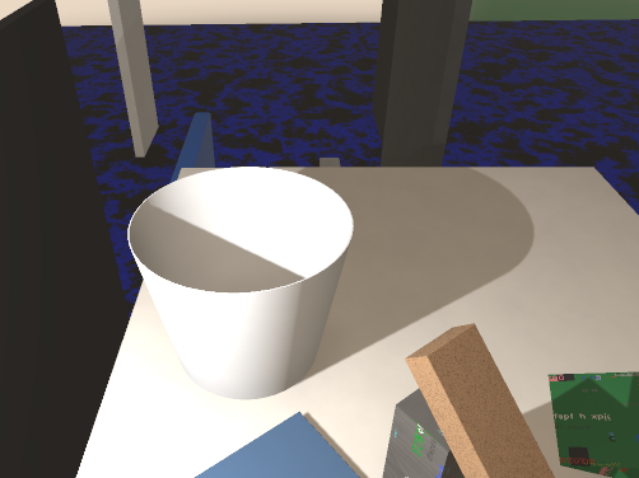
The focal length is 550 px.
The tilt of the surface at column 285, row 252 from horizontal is 80 degrees.
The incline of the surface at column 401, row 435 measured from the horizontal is 90 degrees.
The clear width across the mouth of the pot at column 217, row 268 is 21.0 cm.
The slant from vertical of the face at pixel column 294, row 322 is 10 degrees.
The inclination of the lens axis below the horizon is 36 degrees.
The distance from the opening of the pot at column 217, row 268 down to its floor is 16.3 cm.
